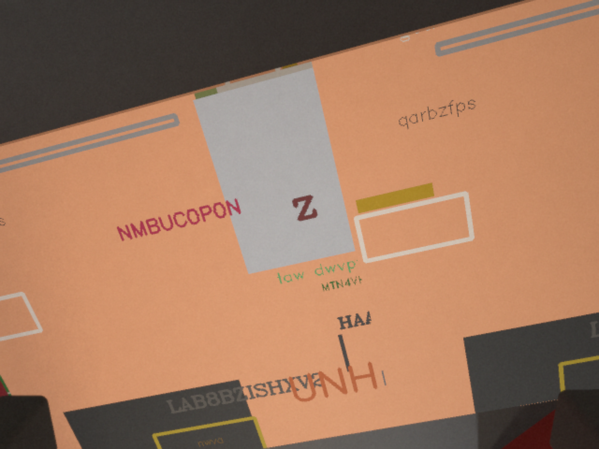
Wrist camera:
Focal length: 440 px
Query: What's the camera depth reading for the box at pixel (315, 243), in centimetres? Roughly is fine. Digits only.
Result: 16
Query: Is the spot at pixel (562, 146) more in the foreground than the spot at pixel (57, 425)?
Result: yes
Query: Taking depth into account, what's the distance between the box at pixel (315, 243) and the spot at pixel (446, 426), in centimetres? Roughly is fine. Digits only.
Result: 15
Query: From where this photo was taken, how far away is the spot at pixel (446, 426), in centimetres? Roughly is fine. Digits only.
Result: 24
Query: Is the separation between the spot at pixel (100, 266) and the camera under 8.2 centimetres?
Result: no
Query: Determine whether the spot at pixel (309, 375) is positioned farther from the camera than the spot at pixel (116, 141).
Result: yes
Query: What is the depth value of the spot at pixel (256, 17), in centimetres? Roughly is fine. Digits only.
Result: 18
